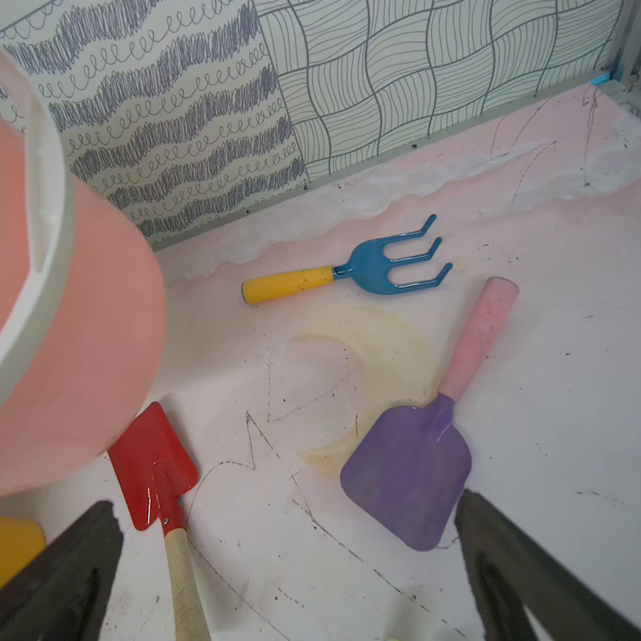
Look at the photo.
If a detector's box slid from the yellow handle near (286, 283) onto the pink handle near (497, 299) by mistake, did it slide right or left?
right
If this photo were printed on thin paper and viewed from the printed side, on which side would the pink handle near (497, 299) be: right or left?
right
